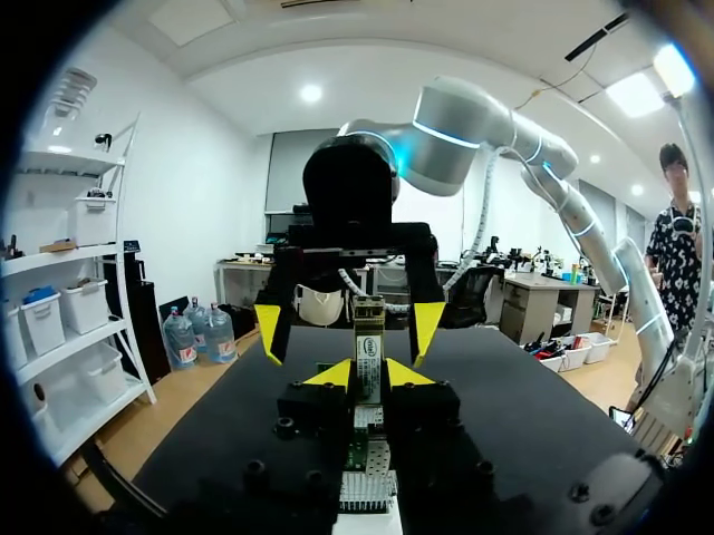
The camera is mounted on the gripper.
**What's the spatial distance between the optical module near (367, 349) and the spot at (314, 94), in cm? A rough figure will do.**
267 cm

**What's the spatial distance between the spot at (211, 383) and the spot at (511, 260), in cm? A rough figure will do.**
267 cm

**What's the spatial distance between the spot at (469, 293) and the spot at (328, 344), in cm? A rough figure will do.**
163 cm

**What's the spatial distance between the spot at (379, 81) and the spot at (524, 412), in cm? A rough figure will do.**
251 cm

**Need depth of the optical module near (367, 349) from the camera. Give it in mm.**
110 mm

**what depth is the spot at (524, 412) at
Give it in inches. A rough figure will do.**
11 in

